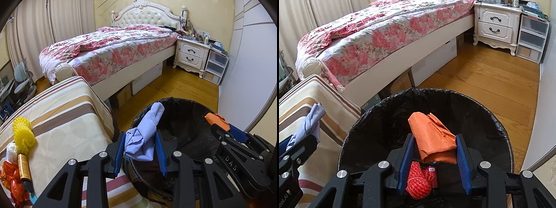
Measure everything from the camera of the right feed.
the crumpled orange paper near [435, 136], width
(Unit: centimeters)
~3.0 cm
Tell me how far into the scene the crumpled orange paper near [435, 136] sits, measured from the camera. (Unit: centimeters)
~11.2 cm
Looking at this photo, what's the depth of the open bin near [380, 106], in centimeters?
~26.1 cm
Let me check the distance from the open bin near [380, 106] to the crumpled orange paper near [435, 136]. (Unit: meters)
~0.184 m
